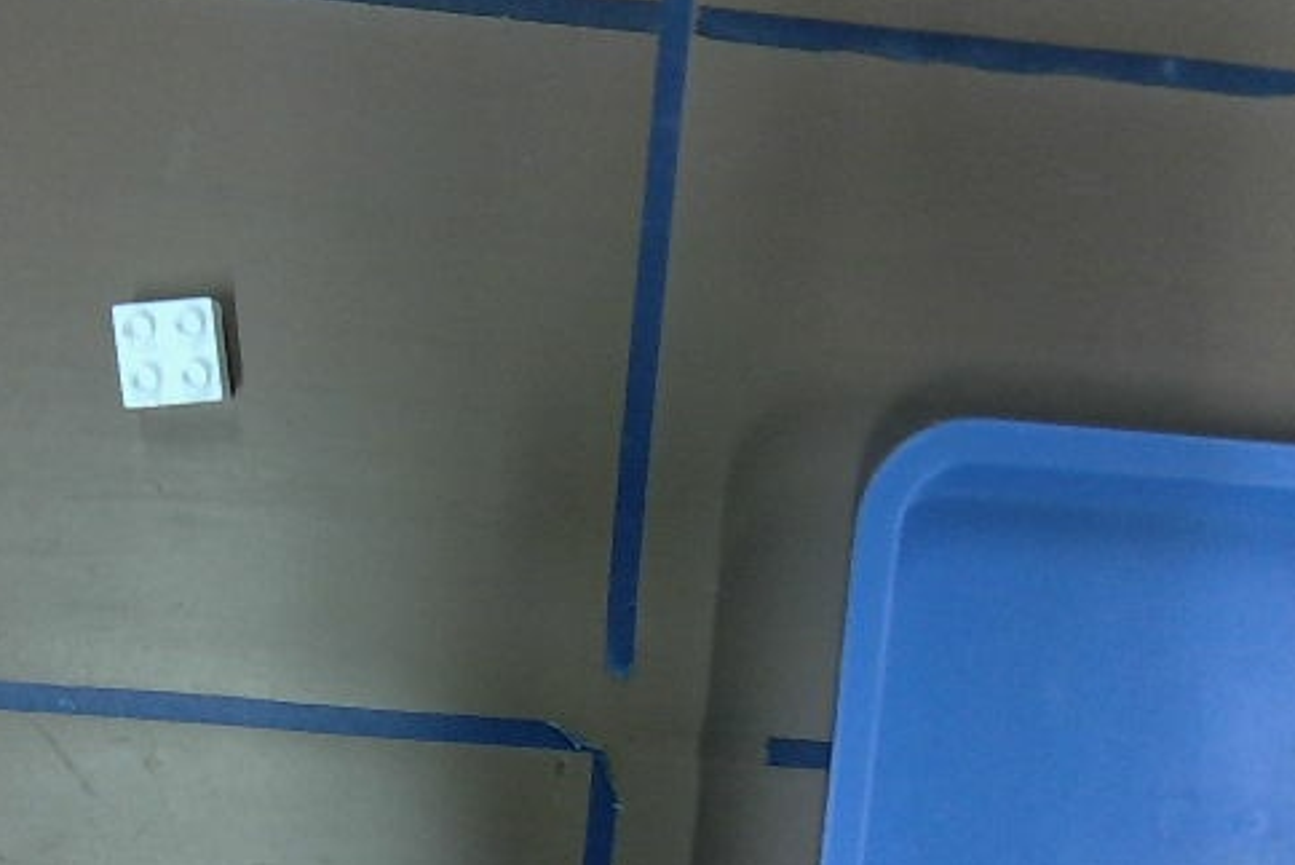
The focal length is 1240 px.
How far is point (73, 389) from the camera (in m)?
0.417
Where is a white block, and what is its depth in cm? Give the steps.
Location: (169, 341)
Edges: (119, 358), (223, 347)
Size in the image = sqrt((223 - 119)^2 + (358 - 347)^2) = 105 px
True size ≈ 3.6 cm
Distance = focal length * true size / size in the image = 1240 * 3.6 / 105 = 42.5 cm
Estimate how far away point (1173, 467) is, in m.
0.396
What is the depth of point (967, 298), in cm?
41.9
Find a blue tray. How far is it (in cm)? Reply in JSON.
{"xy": [1066, 850], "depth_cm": 44.4}
